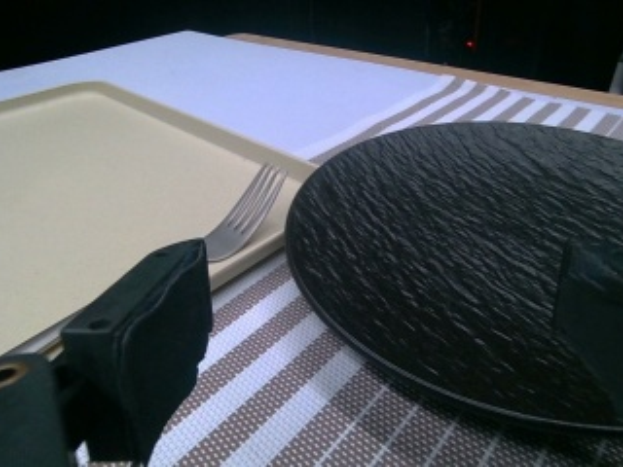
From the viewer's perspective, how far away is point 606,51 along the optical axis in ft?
4.579

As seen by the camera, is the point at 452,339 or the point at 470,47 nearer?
the point at 452,339

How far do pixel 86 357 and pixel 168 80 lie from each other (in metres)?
0.479

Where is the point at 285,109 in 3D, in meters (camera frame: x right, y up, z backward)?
(-0.023, 0.112, -0.385)

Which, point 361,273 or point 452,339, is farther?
point 361,273

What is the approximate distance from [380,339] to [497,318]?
4.8 centimetres

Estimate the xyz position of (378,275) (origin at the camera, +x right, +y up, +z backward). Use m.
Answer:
(0.028, -0.018, -0.176)

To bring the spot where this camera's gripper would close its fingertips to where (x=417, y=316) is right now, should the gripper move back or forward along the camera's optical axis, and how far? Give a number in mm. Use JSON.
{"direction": "forward", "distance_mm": 43}

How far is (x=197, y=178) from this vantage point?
28.7 cm

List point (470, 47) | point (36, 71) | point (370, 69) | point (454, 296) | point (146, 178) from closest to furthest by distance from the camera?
1. point (454, 296)
2. point (146, 178)
3. point (370, 69)
4. point (36, 71)
5. point (470, 47)

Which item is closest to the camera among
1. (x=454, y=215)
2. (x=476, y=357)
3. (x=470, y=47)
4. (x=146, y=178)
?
(x=476, y=357)

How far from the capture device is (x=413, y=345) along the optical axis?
5.51 inches

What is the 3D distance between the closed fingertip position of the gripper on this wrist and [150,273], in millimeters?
56

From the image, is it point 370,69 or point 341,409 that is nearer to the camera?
point 341,409

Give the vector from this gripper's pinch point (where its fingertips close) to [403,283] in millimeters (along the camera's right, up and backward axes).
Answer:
(21, -14, -62)

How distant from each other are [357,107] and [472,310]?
0.846ft

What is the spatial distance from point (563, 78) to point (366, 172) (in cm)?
168.7

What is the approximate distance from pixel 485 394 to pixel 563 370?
0.107 ft

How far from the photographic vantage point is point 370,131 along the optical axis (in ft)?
1.079

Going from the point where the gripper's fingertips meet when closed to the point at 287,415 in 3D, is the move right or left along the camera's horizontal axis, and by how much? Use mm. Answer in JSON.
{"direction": "left", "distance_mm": 26}

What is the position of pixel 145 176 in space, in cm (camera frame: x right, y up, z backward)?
(-11.2, 3.9, -29.5)

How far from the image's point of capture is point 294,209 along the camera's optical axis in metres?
0.205

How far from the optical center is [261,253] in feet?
0.680

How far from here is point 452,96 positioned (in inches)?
14.85

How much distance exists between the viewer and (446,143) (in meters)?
0.257

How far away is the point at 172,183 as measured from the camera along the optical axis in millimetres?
283

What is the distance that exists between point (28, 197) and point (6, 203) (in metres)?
0.012
